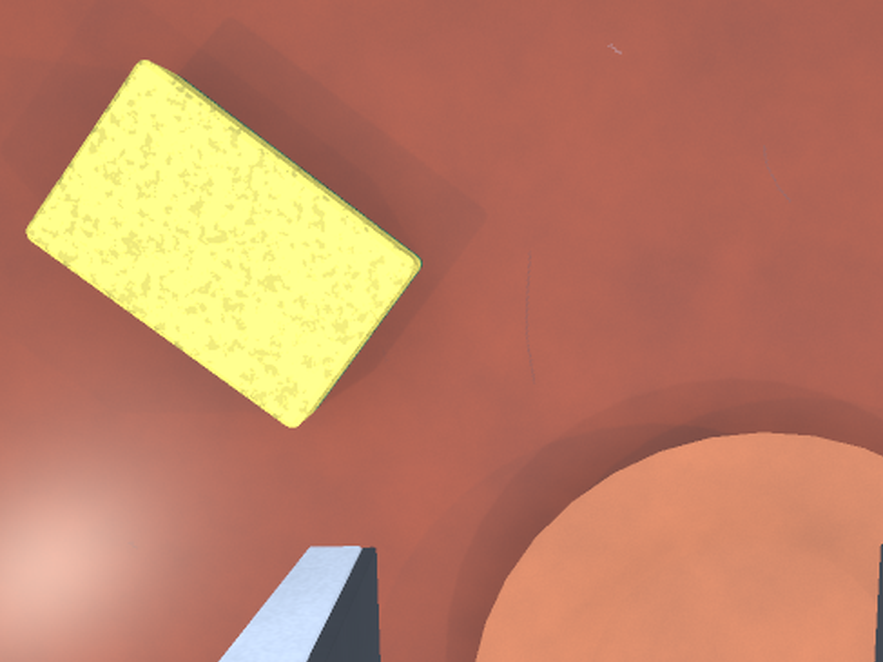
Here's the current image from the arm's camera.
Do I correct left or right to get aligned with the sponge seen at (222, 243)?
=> left
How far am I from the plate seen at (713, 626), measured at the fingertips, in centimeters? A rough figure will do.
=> 22 cm
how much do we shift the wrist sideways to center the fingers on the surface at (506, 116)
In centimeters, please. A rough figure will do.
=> left 2 cm
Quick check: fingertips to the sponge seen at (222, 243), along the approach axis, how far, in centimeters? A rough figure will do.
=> 16 cm
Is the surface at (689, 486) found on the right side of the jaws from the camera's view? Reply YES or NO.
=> YES
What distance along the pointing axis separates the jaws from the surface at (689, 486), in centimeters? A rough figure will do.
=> 18 cm
